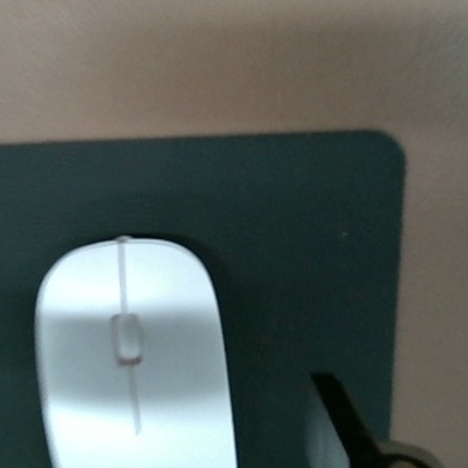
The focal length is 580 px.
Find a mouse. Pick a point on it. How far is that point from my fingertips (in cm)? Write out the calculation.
Where the fingertips would meet: at (135, 404), depth ≈ 16.4 cm
Mouse: at (129, 335), depth ≈ 17.2 cm
Ahead = object depth - fingertip depth = 17.2 - 16.4 = 0.8 cm
Right of the fingertips ≈ -0.2 cm
Down from the fingertips ≈ -1.8 cm
Total distance = sqrt(ahead^2 + right^2 + down^2) = sqrt(0.8^2 + (-0.2)^2 + (-1.8)^2) = 2.0 cm
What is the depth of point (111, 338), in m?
0.172
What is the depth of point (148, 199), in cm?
18.4
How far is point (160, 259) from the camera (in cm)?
17.4
